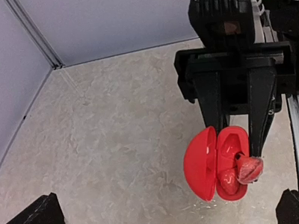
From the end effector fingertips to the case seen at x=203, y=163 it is 5.7 cm.
